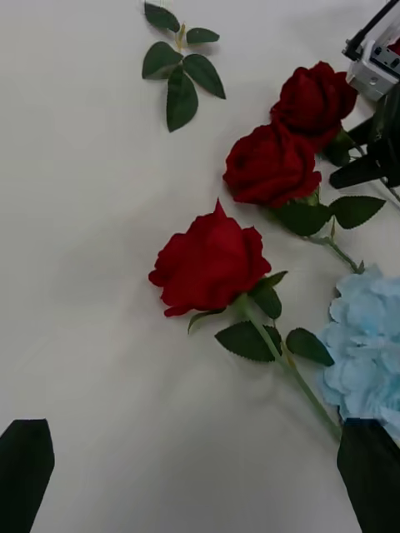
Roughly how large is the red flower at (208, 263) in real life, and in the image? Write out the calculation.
Real size ≈ 8.2 cm
Edges: (162, 299), (254, 229)
Size in the image = √((254 - 162)² + (299 - 229)²) = 116 px
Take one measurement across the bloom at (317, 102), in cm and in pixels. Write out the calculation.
Real size ≈ 7.3 cm
Edges: (288, 80), (340, 120)
Size in the image = √((340 - 288)² + (120 - 80)²) = 66 px
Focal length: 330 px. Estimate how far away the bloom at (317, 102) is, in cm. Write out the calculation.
Distance = focal length · real size / size in the image = 330 · 7.3 / 66 = 36.5 cm
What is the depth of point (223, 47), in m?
0.391
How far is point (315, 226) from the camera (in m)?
0.327
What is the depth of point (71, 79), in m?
0.284
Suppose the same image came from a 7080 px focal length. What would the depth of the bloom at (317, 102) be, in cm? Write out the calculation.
Distance = focal length · real size / size in the image = 7080 · 7.3 / 66 = 783.1 cm
